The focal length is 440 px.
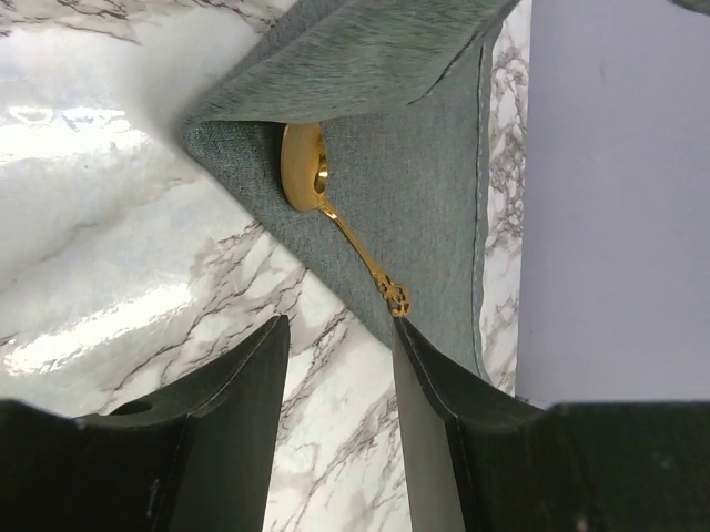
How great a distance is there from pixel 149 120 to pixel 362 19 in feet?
0.309

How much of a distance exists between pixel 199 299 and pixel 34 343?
6.7 centimetres

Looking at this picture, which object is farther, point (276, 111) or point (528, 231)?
point (528, 231)

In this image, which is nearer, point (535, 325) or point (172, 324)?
point (172, 324)

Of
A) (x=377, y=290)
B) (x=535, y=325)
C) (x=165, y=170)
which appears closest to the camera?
(x=165, y=170)

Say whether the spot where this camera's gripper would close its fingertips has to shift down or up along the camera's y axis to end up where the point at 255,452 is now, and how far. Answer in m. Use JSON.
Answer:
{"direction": "down", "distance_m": 0.022}

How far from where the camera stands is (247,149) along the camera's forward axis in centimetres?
21.5

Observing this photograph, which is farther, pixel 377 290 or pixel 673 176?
pixel 673 176

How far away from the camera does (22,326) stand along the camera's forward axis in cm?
15.3

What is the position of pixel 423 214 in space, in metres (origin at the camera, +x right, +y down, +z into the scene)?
(0.054, -0.047, 0.362)

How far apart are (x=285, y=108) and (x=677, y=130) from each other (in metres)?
0.493

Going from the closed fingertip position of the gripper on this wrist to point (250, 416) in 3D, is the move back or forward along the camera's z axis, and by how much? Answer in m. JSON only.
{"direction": "back", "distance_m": 0.057}

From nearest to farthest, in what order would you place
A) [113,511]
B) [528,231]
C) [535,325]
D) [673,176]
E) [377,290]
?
[113,511] < [377,290] < [673,176] < [528,231] < [535,325]

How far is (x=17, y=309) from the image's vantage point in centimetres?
15.1

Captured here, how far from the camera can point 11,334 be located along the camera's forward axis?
150 mm

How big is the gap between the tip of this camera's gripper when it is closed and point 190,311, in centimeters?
9.2

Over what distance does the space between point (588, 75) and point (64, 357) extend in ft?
1.927

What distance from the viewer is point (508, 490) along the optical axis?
0.043m

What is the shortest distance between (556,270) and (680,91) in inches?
9.85

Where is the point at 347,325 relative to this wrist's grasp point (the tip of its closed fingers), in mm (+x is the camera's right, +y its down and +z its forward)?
(-1, 19, 157)

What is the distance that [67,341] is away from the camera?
0.541ft

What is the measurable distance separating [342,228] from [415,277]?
112 mm

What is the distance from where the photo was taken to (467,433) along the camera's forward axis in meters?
0.046

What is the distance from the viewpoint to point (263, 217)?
0.228 meters

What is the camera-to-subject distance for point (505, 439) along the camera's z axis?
4.2cm

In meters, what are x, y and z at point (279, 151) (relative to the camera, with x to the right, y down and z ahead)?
(-0.041, -0.063, 0.228)

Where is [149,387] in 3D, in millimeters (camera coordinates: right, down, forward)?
(-94, 52, 194)
